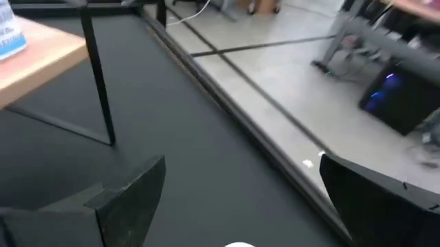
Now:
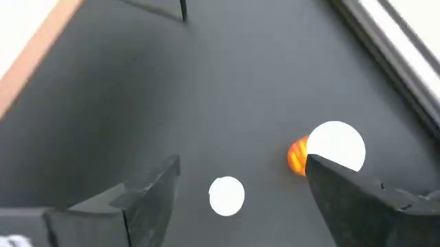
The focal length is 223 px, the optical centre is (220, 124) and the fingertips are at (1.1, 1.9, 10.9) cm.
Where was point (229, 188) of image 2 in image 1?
out of view
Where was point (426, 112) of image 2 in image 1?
[338, 227]
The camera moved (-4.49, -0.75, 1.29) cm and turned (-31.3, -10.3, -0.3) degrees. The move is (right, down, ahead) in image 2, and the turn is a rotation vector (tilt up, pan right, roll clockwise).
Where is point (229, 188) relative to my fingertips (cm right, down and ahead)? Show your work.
In image 1: out of view, so can't triangulate
Estimated depth ~ 16.9 cm
Right of the camera = (x - centre x) * depth / focal length = (229 - 220) * 16.9 / 223 = 0.7 cm
Down from the camera = (y - centre y) * depth / focal length = (188 - 124) * 16.9 / 223 = 4.9 cm
From the fingertips = (right, down, depth) - fingertips = (0.7, 4.9, 16.9) - (1.1, 1.9, 10.9) = (-0.4, 3.0, 6.0) cm
Between the fingers? no
